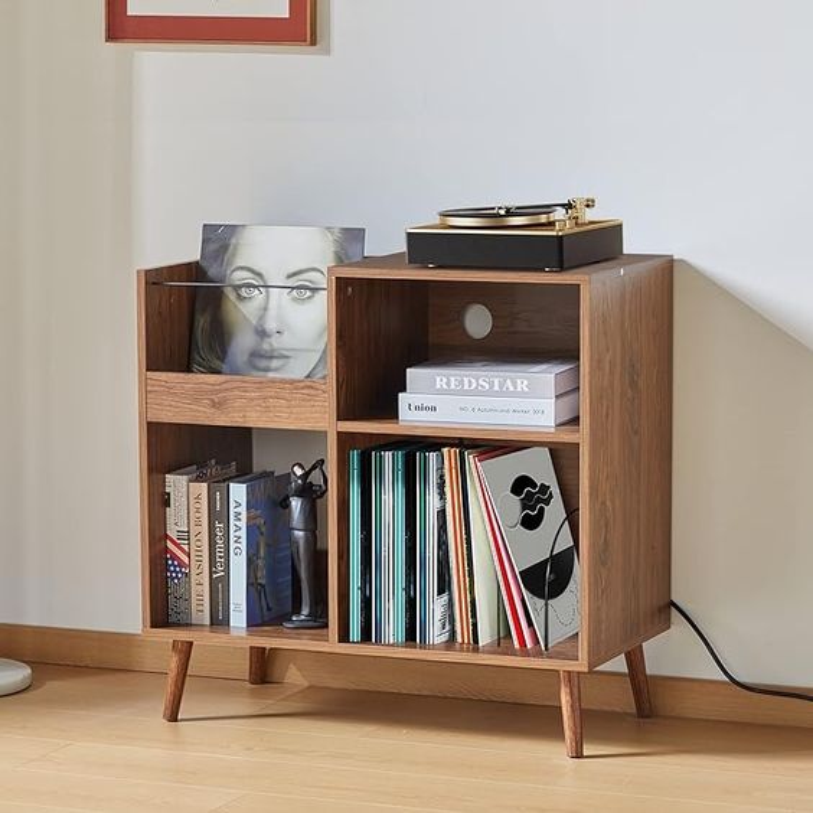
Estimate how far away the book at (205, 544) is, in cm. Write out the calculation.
Edges: (213, 464), (196, 624)
Physical size ≈ 23.6 cm
Apparent size = √((213 - 196)² + (624 - 464)²) = 161 px
Focal length ≈ 2880 px
Distance from the camera = focal length · physical size / apparent size = 2880 · 23.6 / 161 = 422.2 cm
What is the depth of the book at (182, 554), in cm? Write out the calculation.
Edges: (187, 466), (169, 622)
Physical size ≈ 23.1 cm
Apparent size = √((187 - 169)² + (622 - 466)²) = 157 px
Distance from the camera = focal length · physical size / apparent size = 2880 · 23.1 / 157 = 423.7 cm
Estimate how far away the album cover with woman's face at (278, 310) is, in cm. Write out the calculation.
Edges: (199, 254), (364, 254)
Physical size ≈ 24.5 cm
Apparent size = 364 - 199 = 165 px
Distance from the camera = focal length · physical size / apparent size = 2880 · 24.5 / 165 = 427.6 cm
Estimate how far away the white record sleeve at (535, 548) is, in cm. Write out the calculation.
Edges: (510, 451), (563, 641)
Physical size ≈ 27.6 cm
Apparent size = √((563 - 510)² + (641 - 451)²) = 197 px
Distance from the camera = focal length · physical size / apparent size = 2880 · 27.6 / 197 = 403.5 cm
